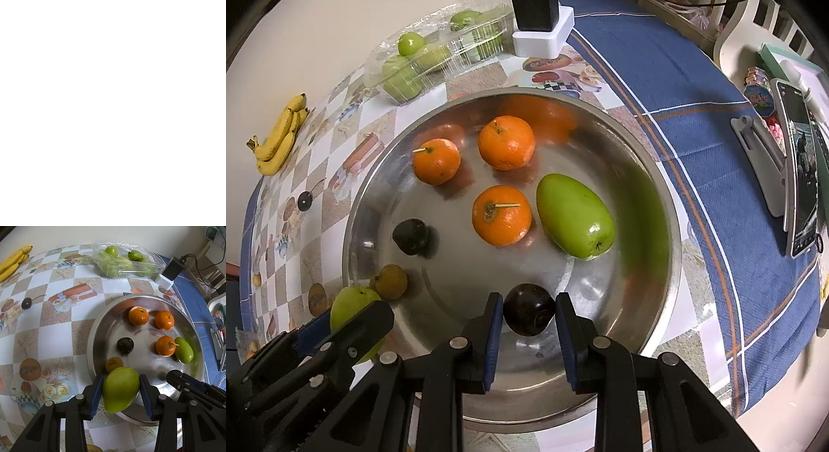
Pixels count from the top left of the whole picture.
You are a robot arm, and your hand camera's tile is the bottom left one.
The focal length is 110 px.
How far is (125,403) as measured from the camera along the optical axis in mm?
93

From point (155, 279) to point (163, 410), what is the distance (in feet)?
1.051

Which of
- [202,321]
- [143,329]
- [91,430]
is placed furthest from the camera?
[202,321]

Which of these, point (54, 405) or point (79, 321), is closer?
point (54, 405)

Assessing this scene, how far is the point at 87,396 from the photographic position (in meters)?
0.078

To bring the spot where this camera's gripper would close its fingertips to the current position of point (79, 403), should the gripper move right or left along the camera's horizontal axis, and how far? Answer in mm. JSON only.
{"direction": "left", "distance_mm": 34}

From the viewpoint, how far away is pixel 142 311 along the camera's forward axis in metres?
0.176

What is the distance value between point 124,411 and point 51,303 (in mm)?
232

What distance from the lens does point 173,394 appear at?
0.531ft

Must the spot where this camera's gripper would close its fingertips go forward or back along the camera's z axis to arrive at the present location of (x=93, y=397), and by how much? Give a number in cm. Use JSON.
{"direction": "back", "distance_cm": 5.1}

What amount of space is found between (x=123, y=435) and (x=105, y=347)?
0.153m

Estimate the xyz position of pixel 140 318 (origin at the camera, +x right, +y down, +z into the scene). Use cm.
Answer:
(4.6, -3.6, 17.5)

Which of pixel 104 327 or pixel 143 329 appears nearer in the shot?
pixel 104 327

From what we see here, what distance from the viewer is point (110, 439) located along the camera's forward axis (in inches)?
4.61

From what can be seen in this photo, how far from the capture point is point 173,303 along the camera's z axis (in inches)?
9.67

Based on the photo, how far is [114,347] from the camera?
175mm

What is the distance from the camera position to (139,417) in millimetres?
119

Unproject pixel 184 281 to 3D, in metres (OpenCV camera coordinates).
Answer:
(0.287, -0.247, 0.320)

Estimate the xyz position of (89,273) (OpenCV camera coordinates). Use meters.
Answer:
(-0.061, -0.169, 0.231)

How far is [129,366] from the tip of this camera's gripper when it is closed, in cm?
4.7

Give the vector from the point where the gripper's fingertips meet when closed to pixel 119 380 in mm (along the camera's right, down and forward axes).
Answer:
(-2, -7, -30)

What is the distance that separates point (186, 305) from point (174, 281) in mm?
109

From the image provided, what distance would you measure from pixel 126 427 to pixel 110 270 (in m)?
0.311

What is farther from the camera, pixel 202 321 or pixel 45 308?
pixel 202 321

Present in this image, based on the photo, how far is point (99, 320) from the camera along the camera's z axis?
0.152m

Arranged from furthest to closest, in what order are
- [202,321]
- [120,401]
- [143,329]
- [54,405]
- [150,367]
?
[202,321]
[143,329]
[150,367]
[120,401]
[54,405]

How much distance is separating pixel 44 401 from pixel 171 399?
0.178 m
